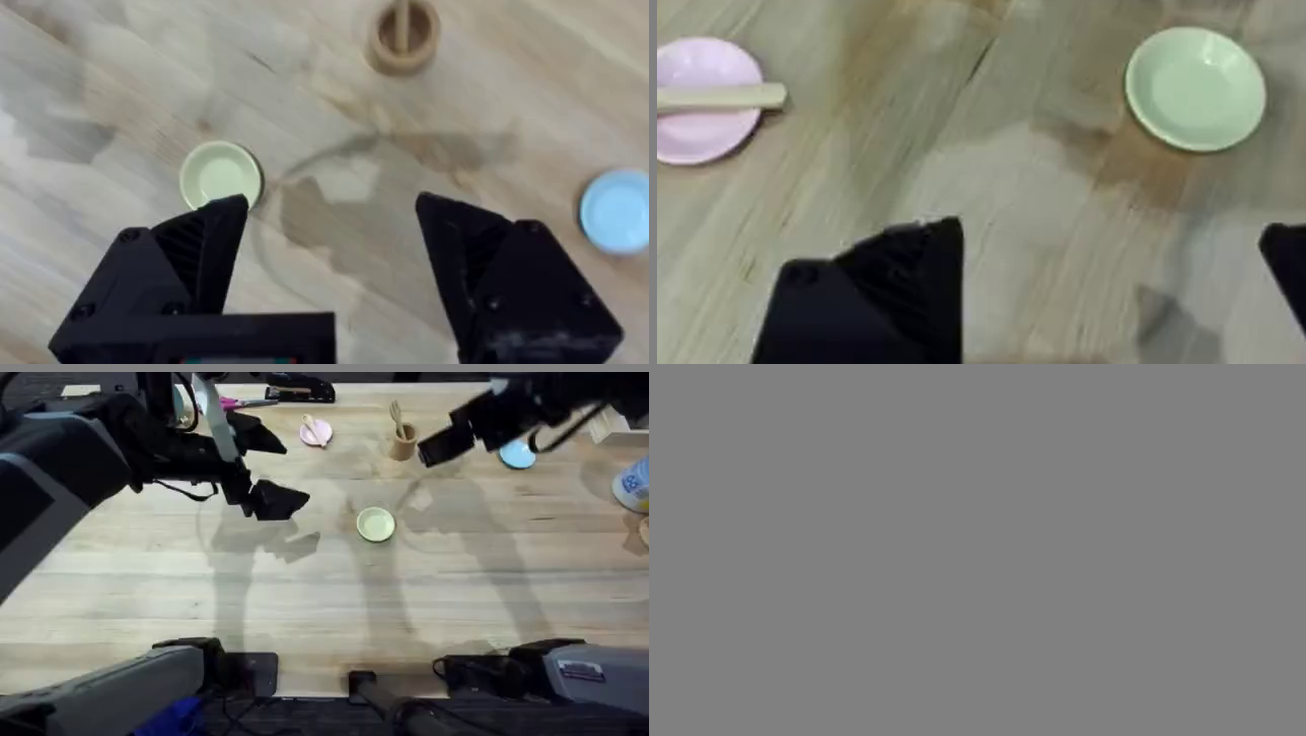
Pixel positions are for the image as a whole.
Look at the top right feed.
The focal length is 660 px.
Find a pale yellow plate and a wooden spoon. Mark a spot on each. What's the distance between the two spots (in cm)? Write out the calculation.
Pale yellow plate: pixel (1196, 87), depth: about 38.4 cm
Wooden spoon: pixel (681, 96), depth: about 36.6 cm
Difference in the image plane: about 29.2 cm
Depth difference = 38.4 - 36.6 = 1.8 cm
Distance = sqrt(difference in the image plane^2 + depth difference^2) = sqrt(29.2^2 + 1.8^2) = 29.3 cm
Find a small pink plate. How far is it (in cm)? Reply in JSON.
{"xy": [703, 138], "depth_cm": 36.7}
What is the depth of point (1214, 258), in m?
0.353
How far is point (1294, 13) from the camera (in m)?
0.410
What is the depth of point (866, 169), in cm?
36.8
